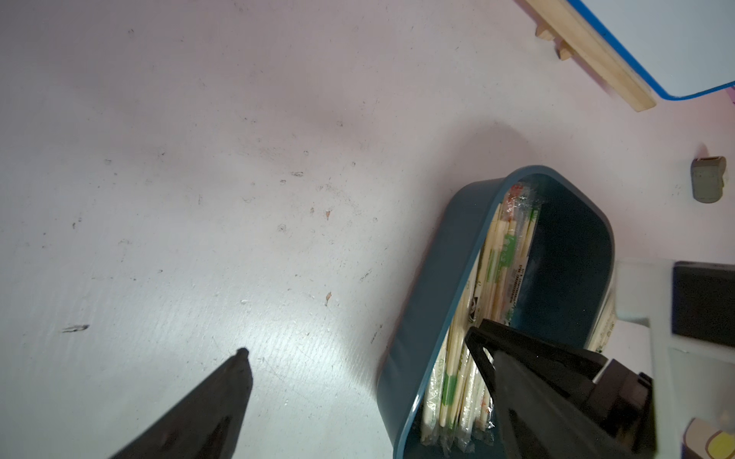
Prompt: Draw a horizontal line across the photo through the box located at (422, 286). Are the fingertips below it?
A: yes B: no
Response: A

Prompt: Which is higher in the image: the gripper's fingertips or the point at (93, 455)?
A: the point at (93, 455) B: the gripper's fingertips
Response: B

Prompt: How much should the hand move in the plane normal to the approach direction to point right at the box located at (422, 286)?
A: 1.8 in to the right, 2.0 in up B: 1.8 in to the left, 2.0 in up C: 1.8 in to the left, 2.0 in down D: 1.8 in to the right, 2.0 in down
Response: D

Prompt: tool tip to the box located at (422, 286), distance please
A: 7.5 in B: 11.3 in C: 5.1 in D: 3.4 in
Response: C

